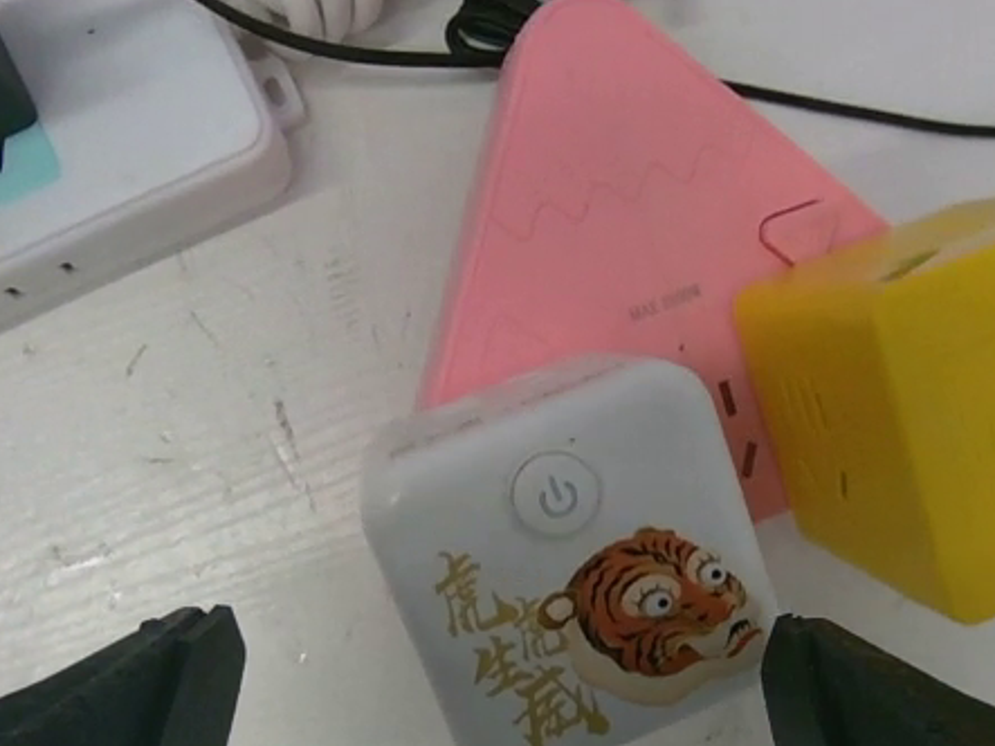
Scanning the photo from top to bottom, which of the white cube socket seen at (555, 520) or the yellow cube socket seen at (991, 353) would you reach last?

The white cube socket.

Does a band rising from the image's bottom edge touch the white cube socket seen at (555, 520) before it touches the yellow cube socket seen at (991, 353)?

Yes.

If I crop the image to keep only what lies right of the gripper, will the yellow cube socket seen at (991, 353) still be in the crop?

Yes.

